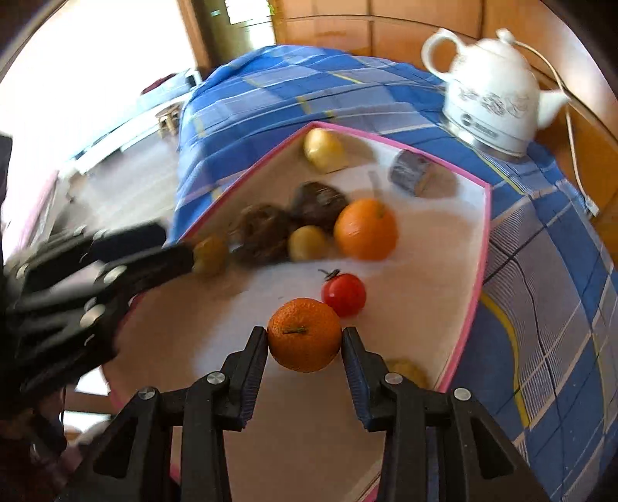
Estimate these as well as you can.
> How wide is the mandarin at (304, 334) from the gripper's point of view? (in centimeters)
About 3.6 cm
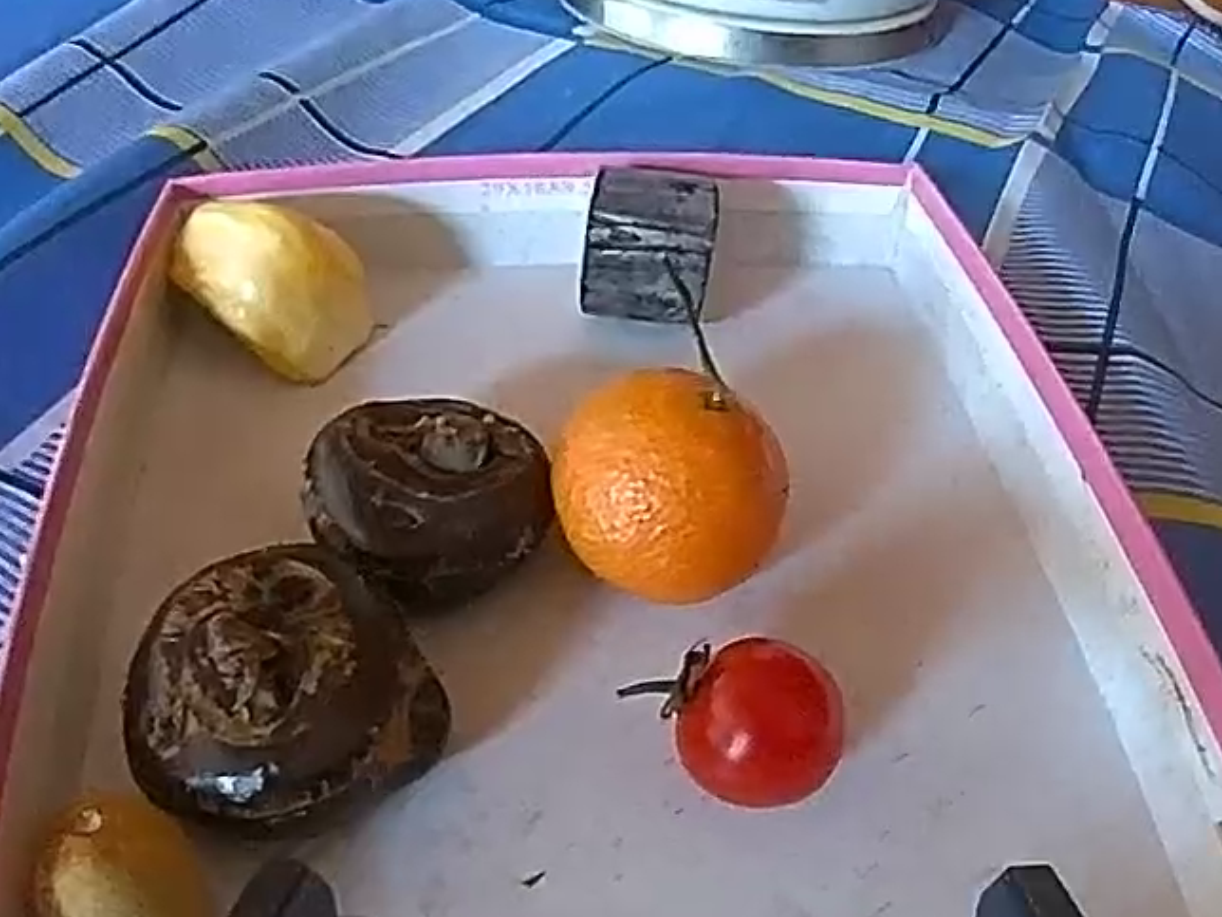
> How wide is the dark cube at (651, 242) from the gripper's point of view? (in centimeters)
About 2.7 cm
